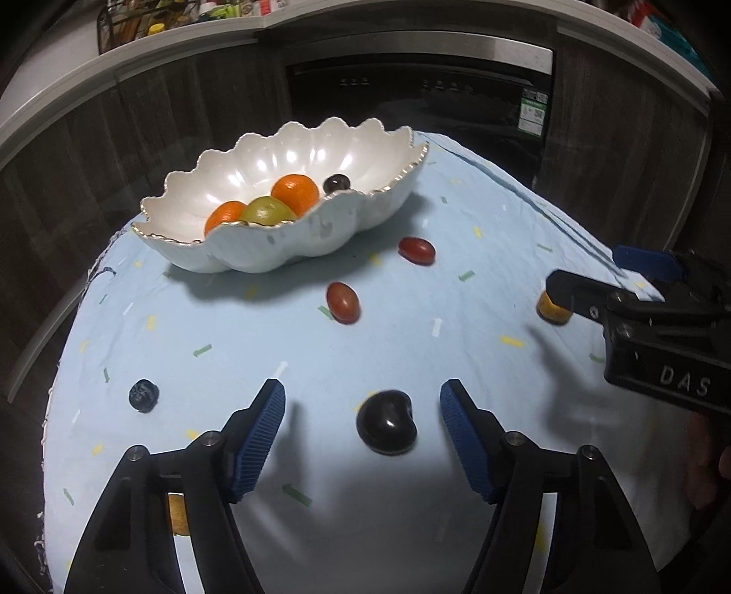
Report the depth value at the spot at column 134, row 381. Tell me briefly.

It's roughly 0.150 metres from the lens.

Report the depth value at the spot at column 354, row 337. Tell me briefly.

It's roughly 0.167 metres from the lens.

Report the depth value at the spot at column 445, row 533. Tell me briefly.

It's roughly 0.090 metres from the lens.

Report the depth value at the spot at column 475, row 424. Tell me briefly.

It's roughly 0.081 metres from the lens.

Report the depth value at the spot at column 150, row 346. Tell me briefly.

It's roughly 0.170 metres from the lens.

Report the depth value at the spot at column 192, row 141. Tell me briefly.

It's roughly 0.444 metres from the lens.

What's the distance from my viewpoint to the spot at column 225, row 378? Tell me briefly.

Roughly 0.153 metres.

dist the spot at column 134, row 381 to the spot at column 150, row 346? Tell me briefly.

Approximately 0.032 metres.

